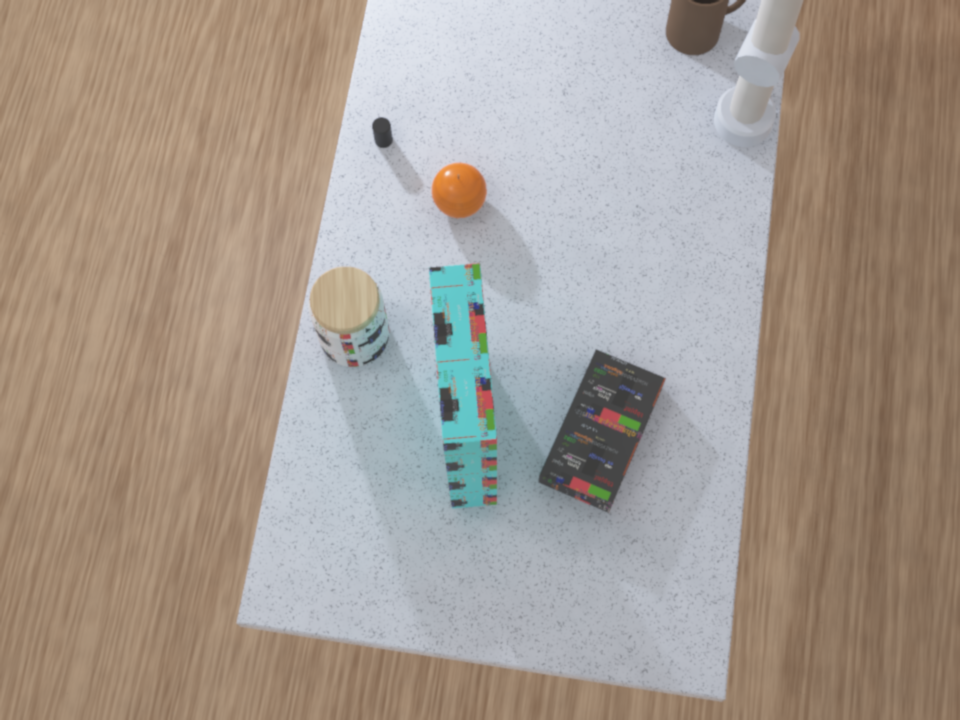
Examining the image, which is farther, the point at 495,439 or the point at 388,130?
the point at 388,130

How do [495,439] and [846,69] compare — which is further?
[846,69]

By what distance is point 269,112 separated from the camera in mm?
2836

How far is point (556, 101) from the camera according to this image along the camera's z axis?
1.80 meters

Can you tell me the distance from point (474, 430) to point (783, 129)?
1.66 meters

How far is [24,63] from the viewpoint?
9.454 ft

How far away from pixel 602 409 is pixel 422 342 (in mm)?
238

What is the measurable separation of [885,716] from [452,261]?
1.26 meters

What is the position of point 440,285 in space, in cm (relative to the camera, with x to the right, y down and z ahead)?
(-4.0, -7.6, 141.6)

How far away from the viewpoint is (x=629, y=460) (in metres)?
1.60

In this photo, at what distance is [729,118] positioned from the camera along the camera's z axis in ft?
5.73

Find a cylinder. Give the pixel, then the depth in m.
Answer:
[382, 132], 1.740 m

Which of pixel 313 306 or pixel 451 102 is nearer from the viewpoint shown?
pixel 313 306

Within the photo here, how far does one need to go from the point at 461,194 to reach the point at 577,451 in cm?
34.7

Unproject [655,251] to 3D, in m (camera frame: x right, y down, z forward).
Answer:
(0.219, -0.135, 1.725)

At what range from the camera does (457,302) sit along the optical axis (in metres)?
1.41

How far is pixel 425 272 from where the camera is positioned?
172.0 centimetres

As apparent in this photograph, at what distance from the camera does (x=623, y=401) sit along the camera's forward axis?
1.62 meters
